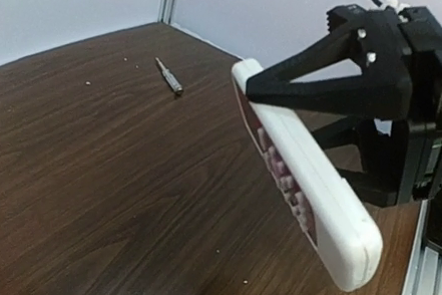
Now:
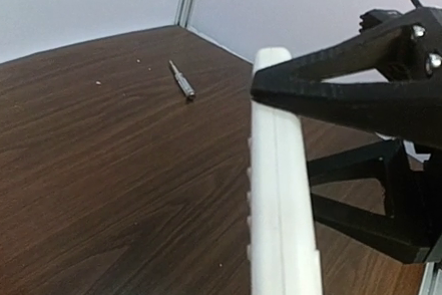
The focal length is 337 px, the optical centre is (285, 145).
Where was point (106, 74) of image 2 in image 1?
[96, 74]
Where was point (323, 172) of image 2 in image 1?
moved
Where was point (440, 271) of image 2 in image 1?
[427, 248]
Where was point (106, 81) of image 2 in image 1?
[96, 81]
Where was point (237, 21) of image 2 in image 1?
[220, 15]
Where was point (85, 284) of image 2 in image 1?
[91, 277]
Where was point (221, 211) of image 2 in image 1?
[215, 200]
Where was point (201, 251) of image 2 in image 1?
[199, 239]
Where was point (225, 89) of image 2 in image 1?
[211, 83]
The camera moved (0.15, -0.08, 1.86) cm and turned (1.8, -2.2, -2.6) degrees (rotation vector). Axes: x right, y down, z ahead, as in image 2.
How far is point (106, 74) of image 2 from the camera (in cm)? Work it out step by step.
In image 1: (96, 74)
Lens distortion: too large to triangulate
Depth ≈ 49.7 cm
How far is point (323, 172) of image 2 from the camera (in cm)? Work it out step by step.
In image 1: it moved, so can't triangulate
Depth ≈ 16.5 cm
